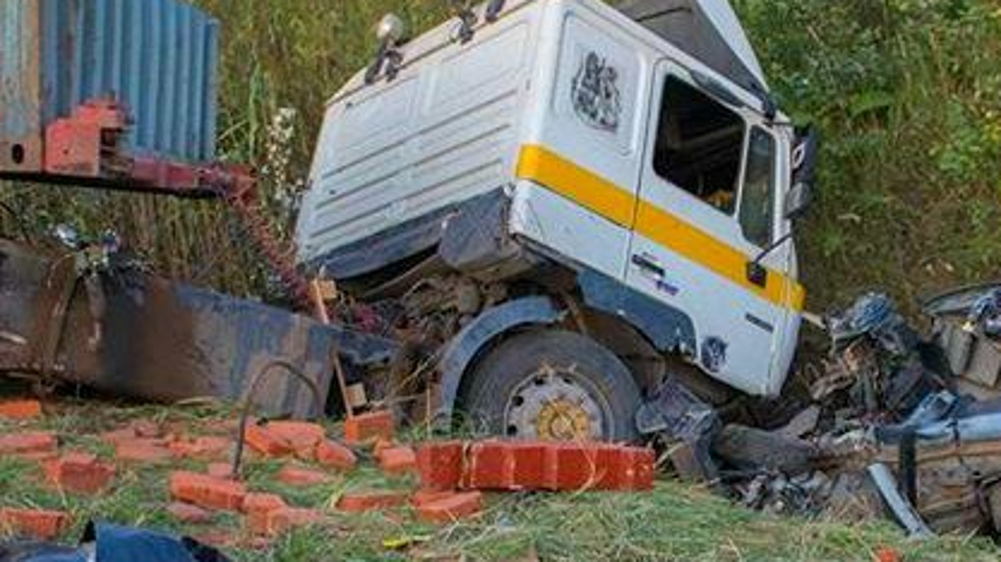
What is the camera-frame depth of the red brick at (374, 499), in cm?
686.7
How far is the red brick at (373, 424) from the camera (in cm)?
849.2
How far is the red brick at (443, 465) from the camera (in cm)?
704.3
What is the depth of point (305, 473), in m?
7.418
